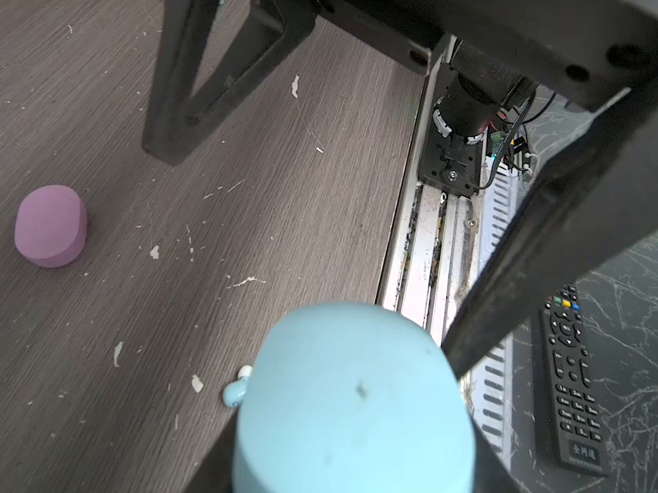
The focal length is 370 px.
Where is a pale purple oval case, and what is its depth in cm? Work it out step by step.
Pixel: (50, 222)
Edge pixels: (47, 267), (54, 185)
Size in pixels = √((54 − 47)² + (267 − 185)²) = 82 px
Actual size ≈ 6.0 cm
Distance from the camera = focal length × actual size ÷ size in pixels = 370 × 6.0 ÷ 82 = 27.1 cm
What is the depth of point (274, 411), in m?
0.067
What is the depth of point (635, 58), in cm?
7.7
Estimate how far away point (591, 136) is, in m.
0.085
